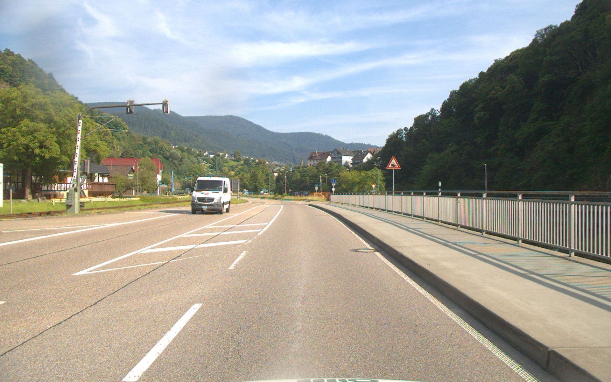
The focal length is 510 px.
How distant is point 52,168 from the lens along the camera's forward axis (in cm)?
6094

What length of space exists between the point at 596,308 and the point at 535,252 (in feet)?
16.0

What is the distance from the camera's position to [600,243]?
9.07 meters

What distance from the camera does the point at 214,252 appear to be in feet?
40.7

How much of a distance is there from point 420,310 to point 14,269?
7452mm

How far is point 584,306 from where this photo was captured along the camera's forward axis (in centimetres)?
597

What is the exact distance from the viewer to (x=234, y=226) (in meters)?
21.7

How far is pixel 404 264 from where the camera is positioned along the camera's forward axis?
10824mm

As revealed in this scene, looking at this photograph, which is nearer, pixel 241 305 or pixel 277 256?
pixel 241 305

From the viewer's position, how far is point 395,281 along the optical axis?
8826 mm

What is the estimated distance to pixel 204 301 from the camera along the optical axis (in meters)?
6.92

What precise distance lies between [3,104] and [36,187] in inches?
418

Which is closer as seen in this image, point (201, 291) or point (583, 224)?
point (201, 291)

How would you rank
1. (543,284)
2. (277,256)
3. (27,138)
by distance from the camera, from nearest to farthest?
(543,284) < (277,256) < (27,138)

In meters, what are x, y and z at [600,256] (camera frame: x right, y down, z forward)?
(5.08, 1.14, 8.99)

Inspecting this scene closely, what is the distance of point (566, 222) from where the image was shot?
33.4 ft

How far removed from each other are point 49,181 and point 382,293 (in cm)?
6300

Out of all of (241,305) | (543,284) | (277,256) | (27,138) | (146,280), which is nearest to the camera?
(241,305)

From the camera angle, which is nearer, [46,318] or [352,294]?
[46,318]

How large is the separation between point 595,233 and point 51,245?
12533mm

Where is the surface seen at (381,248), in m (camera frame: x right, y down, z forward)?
(1.88, 1.53, 13.61)

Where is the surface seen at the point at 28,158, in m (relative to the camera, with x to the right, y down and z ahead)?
(-31.47, -3.14, 57.27)

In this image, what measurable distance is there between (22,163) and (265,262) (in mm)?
51194
